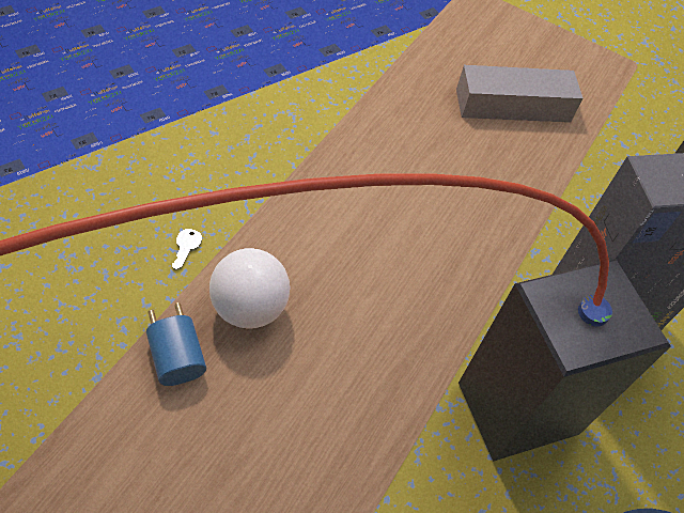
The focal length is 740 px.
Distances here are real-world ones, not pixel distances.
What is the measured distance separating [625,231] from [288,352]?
9.52 inches

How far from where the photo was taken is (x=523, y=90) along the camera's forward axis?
26.28 inches

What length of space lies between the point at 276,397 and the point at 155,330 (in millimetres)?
94

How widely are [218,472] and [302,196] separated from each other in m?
0.238

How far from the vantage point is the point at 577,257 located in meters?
0.498

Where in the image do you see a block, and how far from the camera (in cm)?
(518, 93), 66.4 cm

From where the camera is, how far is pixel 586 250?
486mm

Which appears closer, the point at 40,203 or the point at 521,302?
the point at 521,302

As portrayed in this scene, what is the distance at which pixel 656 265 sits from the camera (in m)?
0.469

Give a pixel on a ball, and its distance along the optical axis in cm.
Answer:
(249, 288), 49.4 cm

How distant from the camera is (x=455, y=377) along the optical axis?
1.748 feet

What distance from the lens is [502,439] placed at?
1.562ft

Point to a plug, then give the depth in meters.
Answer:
[175, 348], 0.494 meters

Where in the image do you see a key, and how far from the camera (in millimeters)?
[186, 246], 567 millimeters

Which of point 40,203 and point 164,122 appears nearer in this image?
point 40,203

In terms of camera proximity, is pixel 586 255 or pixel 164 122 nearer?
pixel 586 255

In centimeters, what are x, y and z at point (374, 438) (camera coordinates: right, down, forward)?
(2.2, 12.4, 50.0)

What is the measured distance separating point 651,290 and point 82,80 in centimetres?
153.1

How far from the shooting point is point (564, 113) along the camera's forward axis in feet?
2.248

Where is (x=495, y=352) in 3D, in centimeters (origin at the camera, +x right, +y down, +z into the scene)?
(9.6, 6.0, 46.0)

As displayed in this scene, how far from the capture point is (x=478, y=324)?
560 mm
